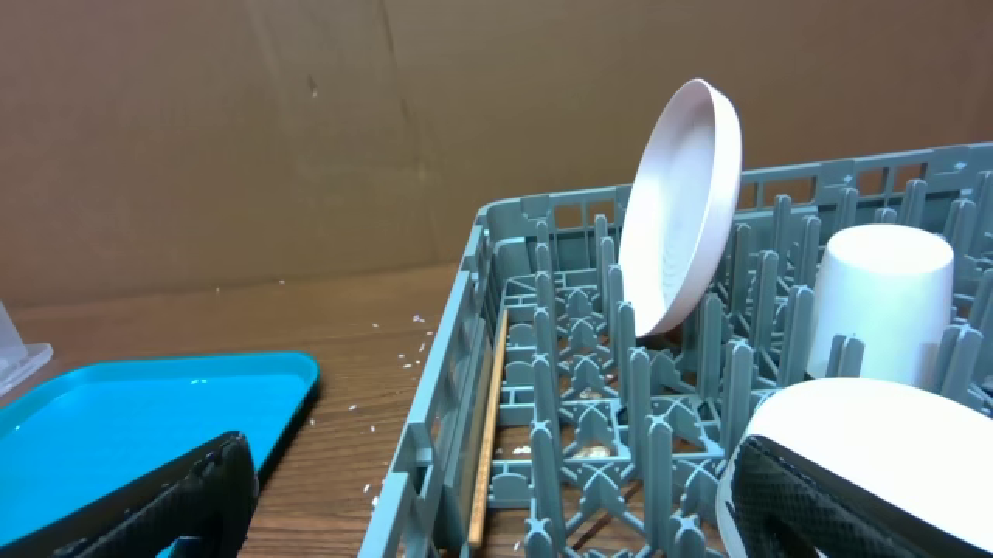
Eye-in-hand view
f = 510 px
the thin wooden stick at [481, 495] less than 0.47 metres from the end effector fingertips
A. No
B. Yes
B. Yes
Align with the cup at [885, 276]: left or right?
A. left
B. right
B. right
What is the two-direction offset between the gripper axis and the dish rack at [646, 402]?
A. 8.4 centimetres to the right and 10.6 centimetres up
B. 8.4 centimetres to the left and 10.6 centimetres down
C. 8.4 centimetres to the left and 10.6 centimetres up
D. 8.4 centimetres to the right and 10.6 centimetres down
D. 8.4 centimetres to the right and 10.6 centimetres down
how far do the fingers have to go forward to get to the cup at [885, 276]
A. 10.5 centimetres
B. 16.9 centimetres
B. 16.9 centimetres
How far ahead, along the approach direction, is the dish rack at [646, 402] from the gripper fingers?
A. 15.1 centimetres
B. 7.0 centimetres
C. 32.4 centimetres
A. 15.1 centimetres
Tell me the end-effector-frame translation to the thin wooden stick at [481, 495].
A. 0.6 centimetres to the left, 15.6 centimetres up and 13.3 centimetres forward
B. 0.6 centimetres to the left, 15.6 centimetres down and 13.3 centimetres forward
B. 0.6 centimetres to the left, 15.6 centimetres down and 13.3 centimetres forward
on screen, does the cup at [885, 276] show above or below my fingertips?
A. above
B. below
A. above
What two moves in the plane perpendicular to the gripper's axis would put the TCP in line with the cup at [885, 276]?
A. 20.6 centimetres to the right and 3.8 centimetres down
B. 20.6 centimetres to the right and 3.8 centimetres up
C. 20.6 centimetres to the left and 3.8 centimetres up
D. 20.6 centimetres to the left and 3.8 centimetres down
A. 20.6 centimetres to the right and 3.8 centimetres down
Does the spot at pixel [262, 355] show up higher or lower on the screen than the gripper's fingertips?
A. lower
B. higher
B. higher
